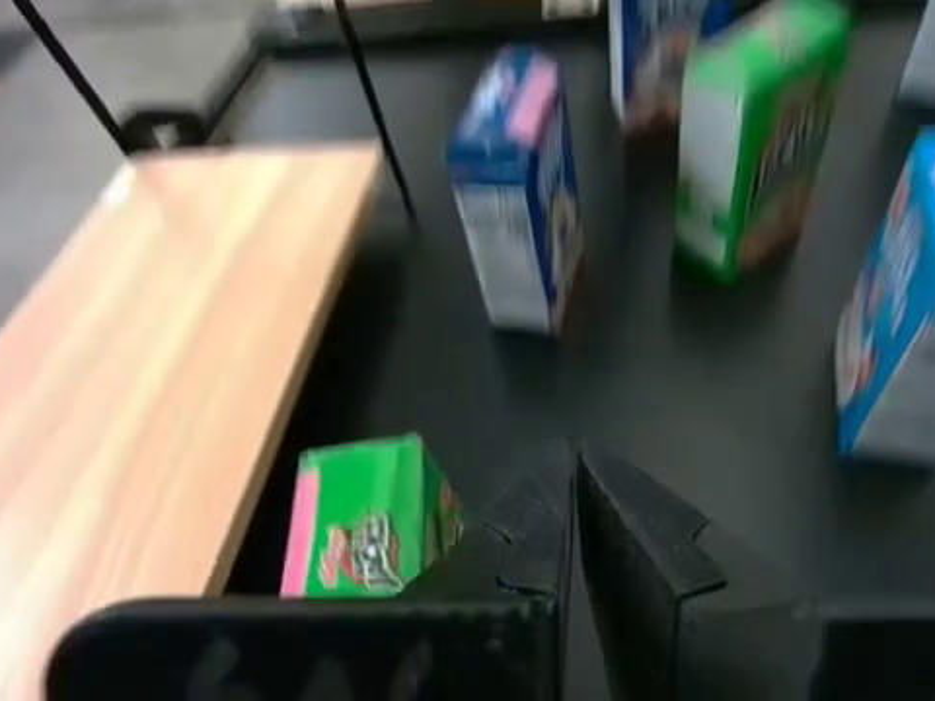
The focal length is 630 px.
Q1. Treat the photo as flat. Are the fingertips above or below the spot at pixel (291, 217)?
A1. below

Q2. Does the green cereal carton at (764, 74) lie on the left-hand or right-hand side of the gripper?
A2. right

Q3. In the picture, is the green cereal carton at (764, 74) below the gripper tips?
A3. no

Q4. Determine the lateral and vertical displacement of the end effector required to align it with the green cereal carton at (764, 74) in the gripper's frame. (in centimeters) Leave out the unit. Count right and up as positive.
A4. 9.6, 7.7

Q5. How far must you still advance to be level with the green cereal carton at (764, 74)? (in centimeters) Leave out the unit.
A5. 20.0

